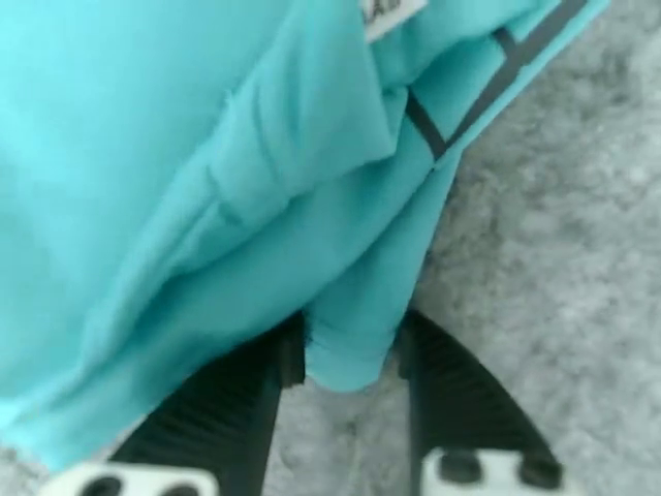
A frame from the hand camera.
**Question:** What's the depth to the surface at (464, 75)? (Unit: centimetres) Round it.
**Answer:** 10

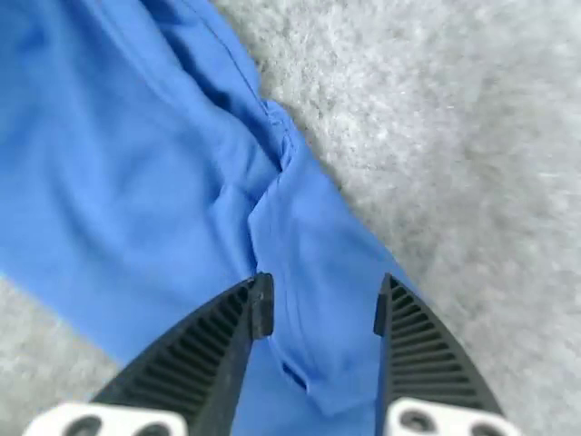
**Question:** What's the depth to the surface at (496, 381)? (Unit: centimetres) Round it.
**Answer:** 24

